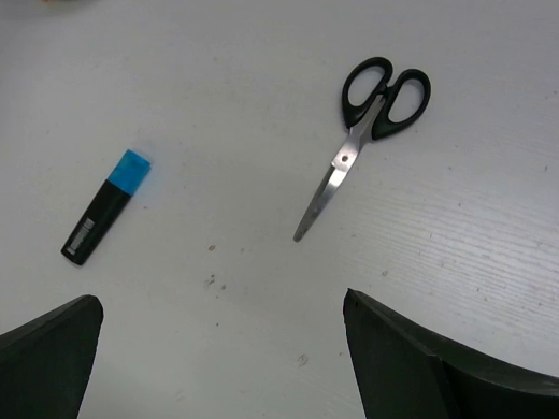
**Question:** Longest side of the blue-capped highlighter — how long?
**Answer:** close to 10.2 cm

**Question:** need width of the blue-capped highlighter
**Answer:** I'd estimate 2.4 cm.

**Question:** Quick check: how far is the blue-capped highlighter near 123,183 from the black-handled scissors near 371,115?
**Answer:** roughly 20.4 cm

